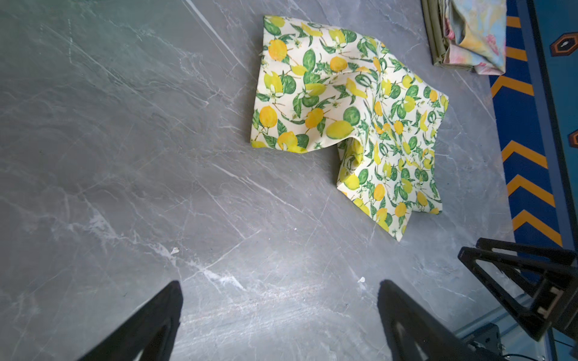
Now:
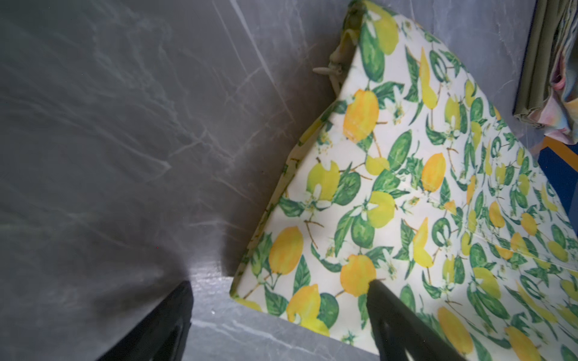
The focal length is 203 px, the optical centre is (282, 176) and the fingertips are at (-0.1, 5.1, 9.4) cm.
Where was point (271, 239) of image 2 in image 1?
[258, 111]
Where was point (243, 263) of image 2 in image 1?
[249, 126]
